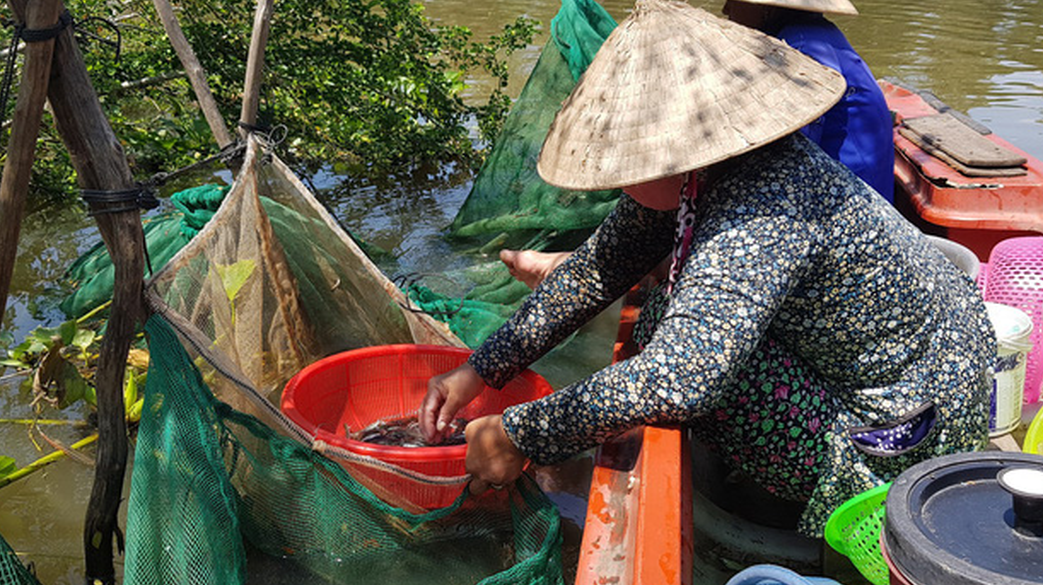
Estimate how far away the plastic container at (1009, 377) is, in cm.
254.3
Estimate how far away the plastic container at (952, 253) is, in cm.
284.4
